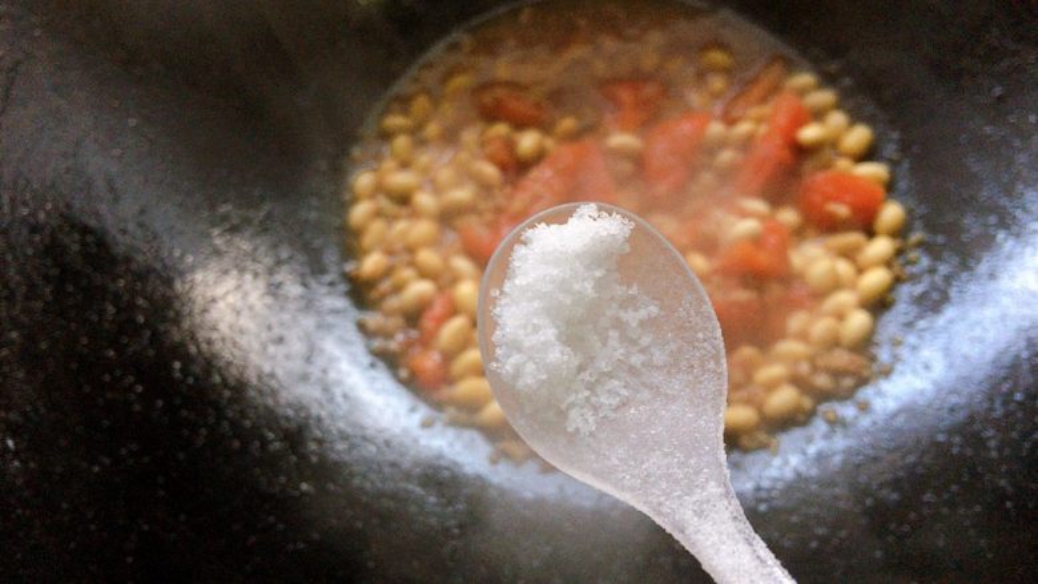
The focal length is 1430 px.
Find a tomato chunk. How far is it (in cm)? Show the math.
Pixel: (563, 180)
Edges: (507, 206), (604, 161)
Size in the image = √((604 − 507)² + (206 − 161)²) = 107 px
Physical size ≈ 3.2 cm
Distance from the camera = focal length × physical size ÷ size in the image = 1430 × 3.2 ÷ 107 = 42.8 cm
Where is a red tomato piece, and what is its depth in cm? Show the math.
Pixel: (773, 148)
Edges: (749, 194), (799, 97)
Size in the image = √((799 − 749)² + (194 − 97)²) = 109 px
Physical size ≈ 3.2 cm
Distance from the camera = focal length × physical size ÷ size in the image = 1430 × 3.2 ÷ 109 = 42.0 cm
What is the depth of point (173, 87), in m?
0.42
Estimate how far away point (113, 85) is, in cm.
40.6
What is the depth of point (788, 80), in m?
0.44
